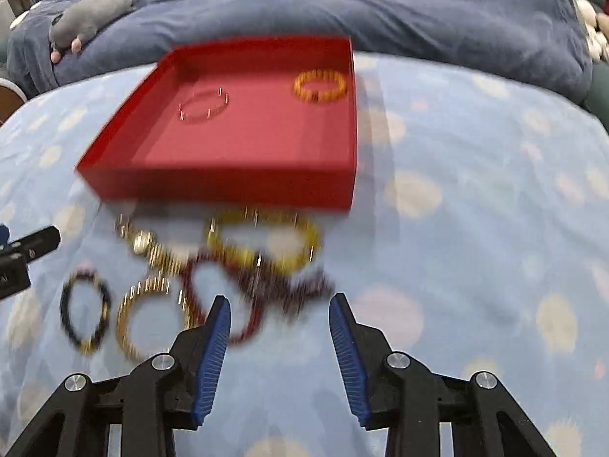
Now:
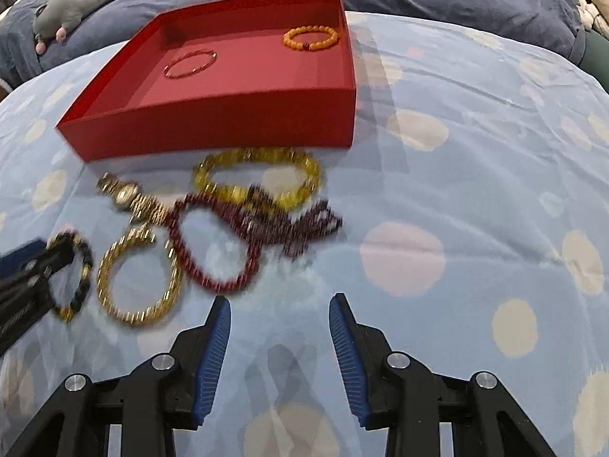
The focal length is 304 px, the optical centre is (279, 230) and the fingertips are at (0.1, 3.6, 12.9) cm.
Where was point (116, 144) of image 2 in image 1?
[132, 188]
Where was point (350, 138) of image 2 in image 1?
[348, 206]
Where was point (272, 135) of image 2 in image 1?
[278, 195]
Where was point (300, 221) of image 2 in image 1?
[298, 285]
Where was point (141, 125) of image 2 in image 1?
[155, 175]
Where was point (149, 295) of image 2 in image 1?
[164, 339]
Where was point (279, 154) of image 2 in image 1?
[283, 218]
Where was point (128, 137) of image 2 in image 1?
[144, 184]
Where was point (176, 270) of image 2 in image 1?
[188, 320]
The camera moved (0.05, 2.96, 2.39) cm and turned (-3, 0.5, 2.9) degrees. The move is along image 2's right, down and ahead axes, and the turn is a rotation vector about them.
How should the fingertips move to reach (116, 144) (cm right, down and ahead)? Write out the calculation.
Match in image 1: (132, 188)
Lens distortion: too large to triangulate
Estimated depth ≈ 21.5 cm
Right of the camera ≈ -13.3 cm
Down from the camera ≈ -7.0 cm
Offset = (right, down, depth) - fingertips = (-13.3, -7.0, 21.5) - (0.1, 3.6, 12.9) = (-13.4, -10.6, 8.6) cm
Between the fingers? no
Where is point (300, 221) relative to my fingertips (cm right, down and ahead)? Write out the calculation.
Match in image 1: (298, 285)
Lens distortion: small
Without the rotation = (298, 285) rotated by (3, -0.5, -2.9) degrees = (298, 268)
Parallax in y = 268 - 221 = 47 px
Pixels from centre = 268 - 230 = 38 px
Depth = (focal length × move down - pixels from centre × move ahead) / parallax = (304 × 2.96 - 38 × 2.39) / 47 = (899.84 - 90.82) / 47 = 809.02 / 47 = 17.2 cm
Right of the camera = (x - centre x) × depth / focal length = (300 - 279) × 17.2 / 304 = 1.2 cm
Down from the camera = (y - centre y) × depth / focal length = (221 - 230) × 17.2 / 304 = -0.5 cm
Offset = (right, down, depth) - fingertips = (1.2, -0.5, 17.2) - (0.1, 3.6, 12.9) = (1.1, -4.1, 4.3) cm
Between the fingers? no
